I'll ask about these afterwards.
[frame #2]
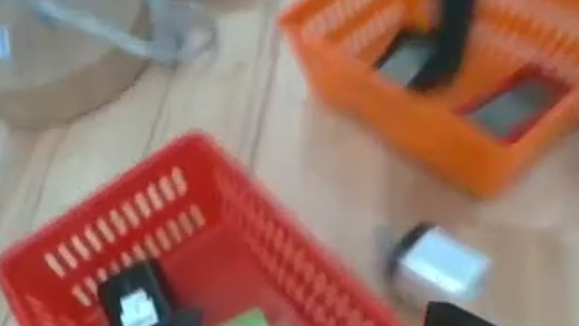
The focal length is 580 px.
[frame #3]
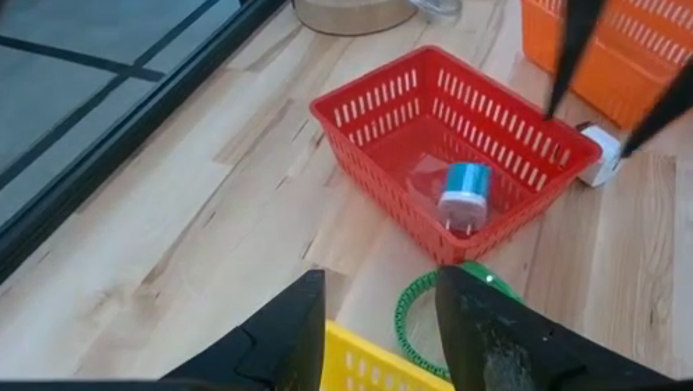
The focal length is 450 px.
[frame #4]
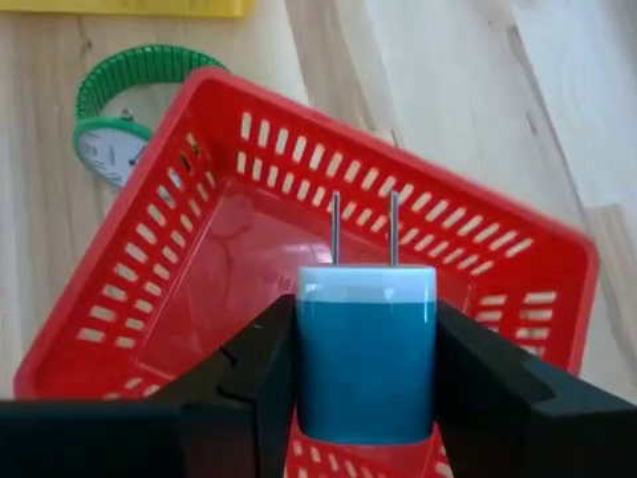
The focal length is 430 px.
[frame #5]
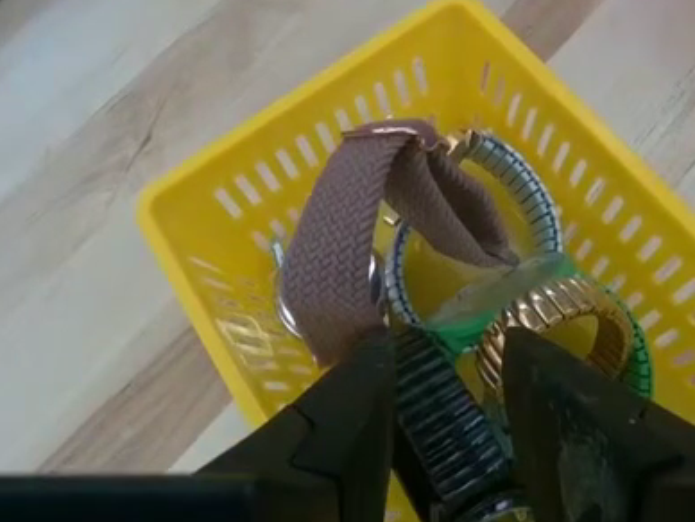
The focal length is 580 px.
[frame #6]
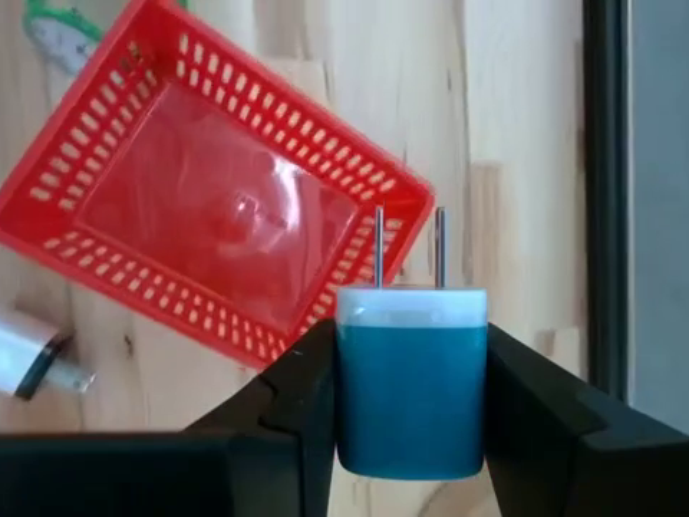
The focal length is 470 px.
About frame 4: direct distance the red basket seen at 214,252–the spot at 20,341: 7.9cm
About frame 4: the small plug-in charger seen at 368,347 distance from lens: 8.1cm
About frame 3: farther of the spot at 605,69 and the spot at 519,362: the spot at 605,69
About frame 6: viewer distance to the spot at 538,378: 7.4cm
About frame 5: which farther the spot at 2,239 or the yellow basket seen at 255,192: the spot at 2,239
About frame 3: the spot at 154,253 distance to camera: 31.3cm
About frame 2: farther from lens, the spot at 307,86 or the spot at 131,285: the spot at 307,86
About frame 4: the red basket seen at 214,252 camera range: 17.9cm
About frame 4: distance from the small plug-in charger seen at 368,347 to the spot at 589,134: 22.2cm
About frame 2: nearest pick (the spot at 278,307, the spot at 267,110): the spot at 278,307
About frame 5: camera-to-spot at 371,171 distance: 13.0cm
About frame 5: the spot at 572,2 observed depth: 22.2cm
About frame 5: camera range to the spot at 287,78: 23.7cm
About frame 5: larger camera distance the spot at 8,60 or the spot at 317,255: the spot at 8,60
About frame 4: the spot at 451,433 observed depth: 8.3cm
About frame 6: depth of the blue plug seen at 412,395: 8.5cm
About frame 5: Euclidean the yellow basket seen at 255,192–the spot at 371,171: 6.0cm
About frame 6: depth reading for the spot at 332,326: 10.1cm
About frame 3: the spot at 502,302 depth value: 8.4cm
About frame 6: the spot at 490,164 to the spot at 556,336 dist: 13.1cm
